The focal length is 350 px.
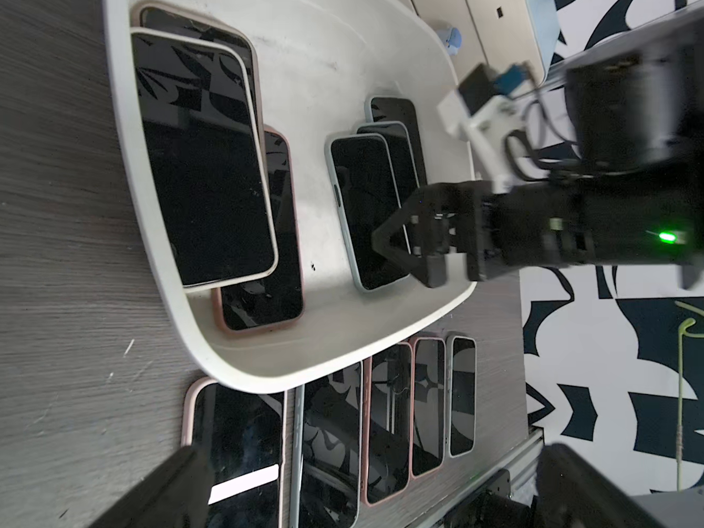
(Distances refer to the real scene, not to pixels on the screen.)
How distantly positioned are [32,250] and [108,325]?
52 millimetres

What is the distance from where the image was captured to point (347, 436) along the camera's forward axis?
0.33 m

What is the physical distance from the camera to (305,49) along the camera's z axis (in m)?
0.34

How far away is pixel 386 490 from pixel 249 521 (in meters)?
0.16

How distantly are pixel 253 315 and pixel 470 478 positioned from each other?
0.42 metres

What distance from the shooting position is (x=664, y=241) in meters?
0.18

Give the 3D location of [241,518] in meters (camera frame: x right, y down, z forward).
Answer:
(-0.079, 0.173, 0.256)

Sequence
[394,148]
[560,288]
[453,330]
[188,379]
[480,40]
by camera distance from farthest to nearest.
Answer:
[560,288]
[453,330]
[480,40]
[394,148]
[188,379]

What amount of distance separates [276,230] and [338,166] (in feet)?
0.32

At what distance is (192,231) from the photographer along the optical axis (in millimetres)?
220

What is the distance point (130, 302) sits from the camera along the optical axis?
22.5 cm

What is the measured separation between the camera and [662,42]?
149mm

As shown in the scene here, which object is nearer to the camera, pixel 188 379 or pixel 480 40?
pixel 188 379

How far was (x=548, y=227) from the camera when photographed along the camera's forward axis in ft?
0.71

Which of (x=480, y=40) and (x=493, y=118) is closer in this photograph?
(x=493, y=118)

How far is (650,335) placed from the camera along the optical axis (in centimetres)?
62.0

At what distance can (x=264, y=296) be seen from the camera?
0.28 meters

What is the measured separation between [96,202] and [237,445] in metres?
0.18

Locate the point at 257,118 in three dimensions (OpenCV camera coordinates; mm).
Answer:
(-70, -102, 268)

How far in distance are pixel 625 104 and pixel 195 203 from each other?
0.24 m

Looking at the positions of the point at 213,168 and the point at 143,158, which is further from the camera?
the point at 213,168

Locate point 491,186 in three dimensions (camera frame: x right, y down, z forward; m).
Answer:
(0.100, -0.052, 0.248)

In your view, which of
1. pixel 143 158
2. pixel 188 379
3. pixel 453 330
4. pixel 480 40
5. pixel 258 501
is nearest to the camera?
pixel 143 158
